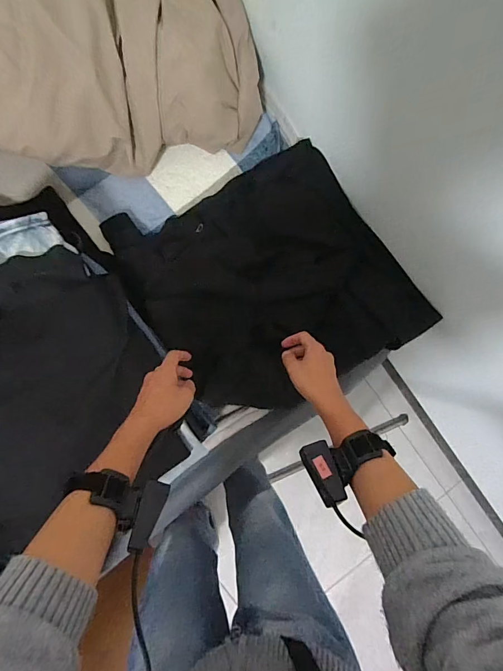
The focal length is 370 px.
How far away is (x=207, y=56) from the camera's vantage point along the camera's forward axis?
2.128 ft

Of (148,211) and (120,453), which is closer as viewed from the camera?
(120,453)

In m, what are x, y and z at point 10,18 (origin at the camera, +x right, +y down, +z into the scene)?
(-0.379, -0.499, 0.577)

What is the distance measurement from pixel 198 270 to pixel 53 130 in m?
0.340

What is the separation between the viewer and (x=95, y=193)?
2.497ft

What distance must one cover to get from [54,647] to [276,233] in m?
0.709

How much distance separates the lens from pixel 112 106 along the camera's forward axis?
25.55 inches

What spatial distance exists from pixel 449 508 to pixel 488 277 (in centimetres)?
98.2

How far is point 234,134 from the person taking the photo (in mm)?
715

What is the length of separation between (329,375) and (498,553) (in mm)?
1257

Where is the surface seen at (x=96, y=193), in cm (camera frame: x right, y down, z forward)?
(-32.2, -29.4, 76.0)

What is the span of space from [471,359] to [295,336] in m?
0.486

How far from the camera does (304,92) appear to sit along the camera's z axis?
0.717 metres

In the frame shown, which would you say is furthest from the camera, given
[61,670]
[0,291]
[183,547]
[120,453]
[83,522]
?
[183,547]

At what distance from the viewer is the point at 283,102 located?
76.5cm

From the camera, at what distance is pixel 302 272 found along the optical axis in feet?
2.526

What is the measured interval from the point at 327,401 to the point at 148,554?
0.554 meters

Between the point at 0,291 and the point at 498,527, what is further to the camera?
the point at 498,527

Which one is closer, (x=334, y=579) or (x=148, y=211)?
(x=148, y=211)

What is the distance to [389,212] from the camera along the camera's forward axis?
753 mm

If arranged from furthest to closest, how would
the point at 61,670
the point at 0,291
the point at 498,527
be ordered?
the point at 498,527
the point at 0,291
the point at 61,670

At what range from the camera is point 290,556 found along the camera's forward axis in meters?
0.647

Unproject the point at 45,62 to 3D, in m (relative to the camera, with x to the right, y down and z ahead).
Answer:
(-0.333, -0.442, 0.593)
